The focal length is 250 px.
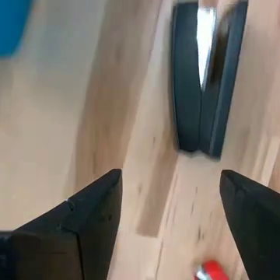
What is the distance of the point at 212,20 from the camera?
0.620 feet

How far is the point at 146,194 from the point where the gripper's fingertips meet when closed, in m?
0.11

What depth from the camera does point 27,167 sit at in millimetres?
212

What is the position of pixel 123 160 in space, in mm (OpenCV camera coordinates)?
(-14, 18, 216)

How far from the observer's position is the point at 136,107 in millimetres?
213

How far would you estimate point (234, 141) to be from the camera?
0.723 ft

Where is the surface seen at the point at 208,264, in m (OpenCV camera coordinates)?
(0.063, 0.113, 0.225)

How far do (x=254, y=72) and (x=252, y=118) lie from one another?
4.0 centimetres

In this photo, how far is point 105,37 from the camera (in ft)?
0.68

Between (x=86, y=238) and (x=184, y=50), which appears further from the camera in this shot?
(x=184, y=50)

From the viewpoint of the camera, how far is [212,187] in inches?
8.77

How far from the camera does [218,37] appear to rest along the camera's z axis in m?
0.19

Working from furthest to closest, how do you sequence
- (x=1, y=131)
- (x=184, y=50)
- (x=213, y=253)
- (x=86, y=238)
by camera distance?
(x=213, y=253) → (x=1, y=131) → (x=184, y=50) → (x=86, y=238)

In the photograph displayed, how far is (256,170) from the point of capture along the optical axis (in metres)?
0.22

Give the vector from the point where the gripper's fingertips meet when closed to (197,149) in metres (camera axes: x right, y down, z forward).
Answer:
(0.031, -0.012, 0.089)

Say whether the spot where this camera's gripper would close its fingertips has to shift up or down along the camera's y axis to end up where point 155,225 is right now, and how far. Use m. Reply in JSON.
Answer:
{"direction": "down", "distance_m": 0.056}

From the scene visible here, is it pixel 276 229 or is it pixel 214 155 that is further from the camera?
pixel 214 155

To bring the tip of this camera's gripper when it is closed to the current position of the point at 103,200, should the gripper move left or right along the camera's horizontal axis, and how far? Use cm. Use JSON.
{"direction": "left", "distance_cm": 2.6}

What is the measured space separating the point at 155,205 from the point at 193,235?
4.6 centimetres

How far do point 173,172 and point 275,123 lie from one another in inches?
4.02

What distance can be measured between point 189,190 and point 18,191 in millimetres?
146

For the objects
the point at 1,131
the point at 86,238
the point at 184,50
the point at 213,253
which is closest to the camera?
the point at 86,238

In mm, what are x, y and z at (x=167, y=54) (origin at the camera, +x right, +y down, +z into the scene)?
(23, -71, 210)

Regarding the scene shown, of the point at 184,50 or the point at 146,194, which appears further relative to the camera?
the point at 146,194

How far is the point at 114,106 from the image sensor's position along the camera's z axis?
0.694 ft

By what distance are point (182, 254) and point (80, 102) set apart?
0.16 meters

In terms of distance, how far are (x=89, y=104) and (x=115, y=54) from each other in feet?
0.15
